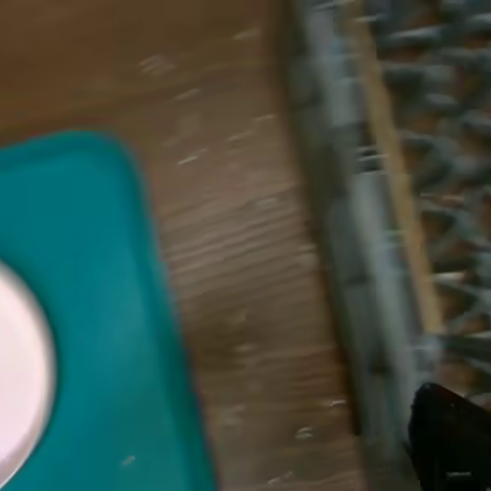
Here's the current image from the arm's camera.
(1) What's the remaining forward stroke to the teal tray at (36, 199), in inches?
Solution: 9.8
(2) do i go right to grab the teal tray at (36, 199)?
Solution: no
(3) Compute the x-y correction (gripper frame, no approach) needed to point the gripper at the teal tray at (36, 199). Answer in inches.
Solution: 4.9 to the left; 1.5 down
